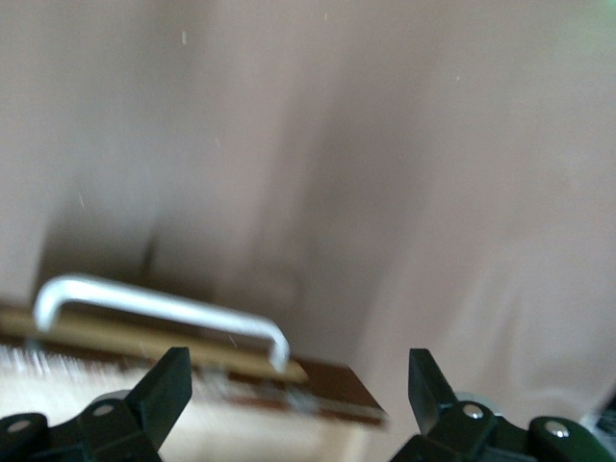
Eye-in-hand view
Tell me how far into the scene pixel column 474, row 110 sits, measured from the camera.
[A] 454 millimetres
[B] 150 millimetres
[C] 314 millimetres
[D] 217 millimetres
[A] 454 millimetres
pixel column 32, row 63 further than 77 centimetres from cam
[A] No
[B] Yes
[A] No
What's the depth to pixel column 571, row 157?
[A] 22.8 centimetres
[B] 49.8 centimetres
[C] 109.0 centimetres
[B] 49.8 centimetres
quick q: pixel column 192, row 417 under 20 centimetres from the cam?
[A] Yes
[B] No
[B] No
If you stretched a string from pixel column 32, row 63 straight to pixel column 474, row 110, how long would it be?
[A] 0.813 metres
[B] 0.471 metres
[B] 0.471 metres
